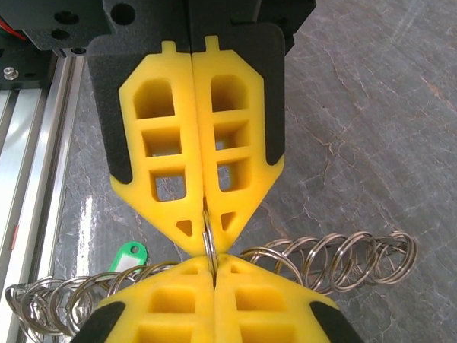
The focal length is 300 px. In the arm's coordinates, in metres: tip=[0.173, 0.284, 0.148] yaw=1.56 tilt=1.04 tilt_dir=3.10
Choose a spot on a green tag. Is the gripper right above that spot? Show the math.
Green tag: pixel (128, 255)
Going straight down, the gripper lands at: (205, 314)
Error right in the image ≈ -0.058 m
Error up in the image ≈ 0.038 m
Image right, in the arm's axes = (cos(yaw), sin(yaw)) = (cos(1.56), sin(1.56)) = (0.011, 1.000)
Image up, in the arm's axes = (-sin(yaw), cos(yaw)) = (-1.000, 0.011)
Move = error right × image right + error up × image up = -0.058 × (0.011, 1.000) + 0.038 × (-1.000, 0.011) = (-0.039, -0.058) m
Goal = tip + move = (0.173, 0.284) + (-0.039, -0.058) = (0.134, 0.226) m
Length of the move = √((-0.039)² + (-0.058)²) = 0.070 m
Lined up (within 0.02 m)? 0.070 ≥ 0.02, so no
